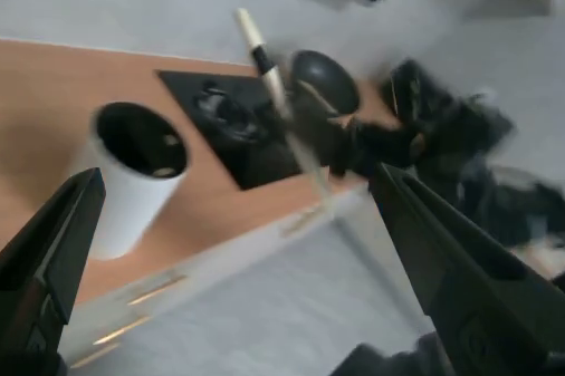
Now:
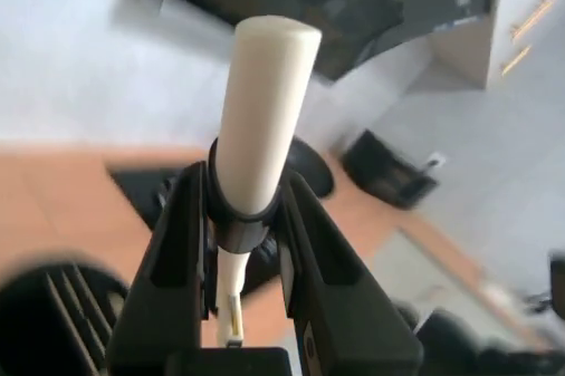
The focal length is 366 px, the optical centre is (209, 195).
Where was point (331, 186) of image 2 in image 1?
[357, 104]
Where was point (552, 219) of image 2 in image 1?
out of view
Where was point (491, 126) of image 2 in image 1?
[548, 56]
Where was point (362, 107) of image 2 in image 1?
[408, 33]
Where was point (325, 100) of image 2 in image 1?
[365, 22]
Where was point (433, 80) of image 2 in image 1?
[492, 5]
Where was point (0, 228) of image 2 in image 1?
[82, 106]
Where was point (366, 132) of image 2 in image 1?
[409, 60]
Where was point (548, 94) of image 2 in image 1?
out of view
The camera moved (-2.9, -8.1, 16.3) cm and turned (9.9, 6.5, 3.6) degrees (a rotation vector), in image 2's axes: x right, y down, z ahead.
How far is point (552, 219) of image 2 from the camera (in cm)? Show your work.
In image 1: out of view, so can't triangulate
Depth by eye ≈ 144.8 cm
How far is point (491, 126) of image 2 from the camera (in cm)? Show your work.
In image 1: (548, 56)
Lens distortion: too large to triangulate
Depth by eye ≈ 155.0 cm
